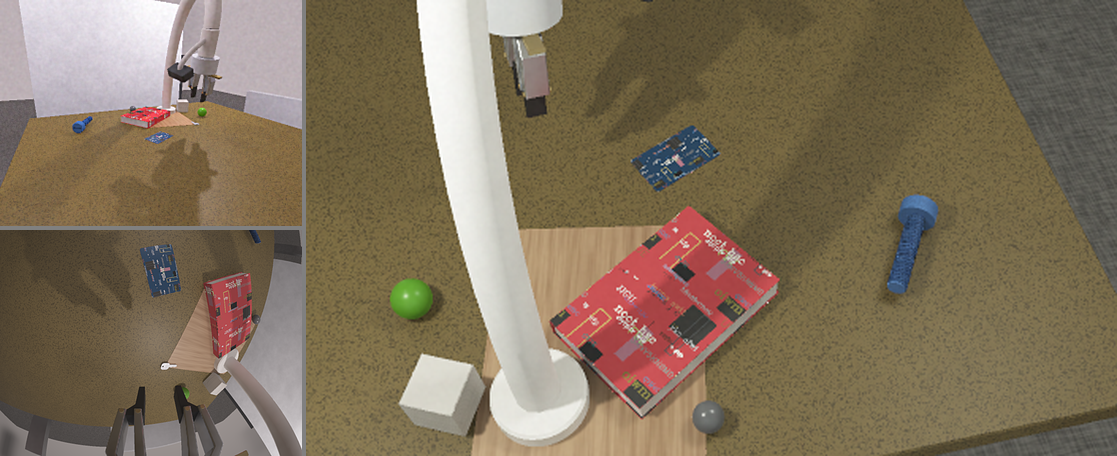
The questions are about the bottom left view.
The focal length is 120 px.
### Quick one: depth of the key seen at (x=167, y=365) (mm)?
about 270 mm

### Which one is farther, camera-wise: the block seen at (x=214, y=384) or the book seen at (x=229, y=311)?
the block

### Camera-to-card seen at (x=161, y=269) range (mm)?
about 169 mm

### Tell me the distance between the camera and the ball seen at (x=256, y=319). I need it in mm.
about 248 mm

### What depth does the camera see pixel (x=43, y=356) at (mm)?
about 190 mm

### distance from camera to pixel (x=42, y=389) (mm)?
about 231 mm

